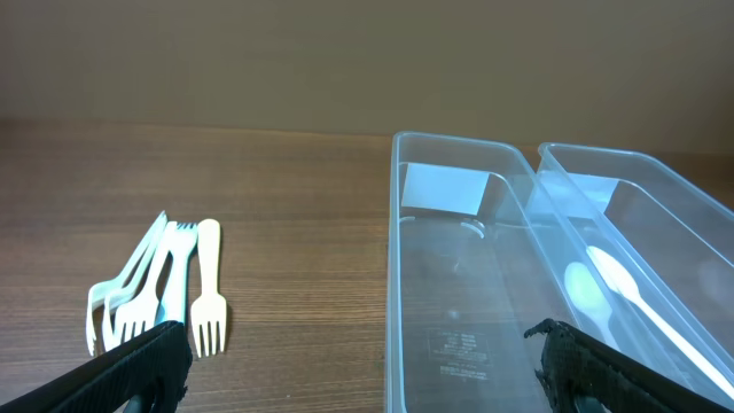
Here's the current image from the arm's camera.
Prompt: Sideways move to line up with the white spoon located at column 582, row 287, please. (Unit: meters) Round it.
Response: Should be 0.17 m right.

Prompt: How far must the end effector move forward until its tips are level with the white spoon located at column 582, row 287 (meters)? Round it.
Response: Looks like 0.17 m.

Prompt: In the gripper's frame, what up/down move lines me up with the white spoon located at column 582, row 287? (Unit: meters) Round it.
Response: The gripper should go 0.12 m down.

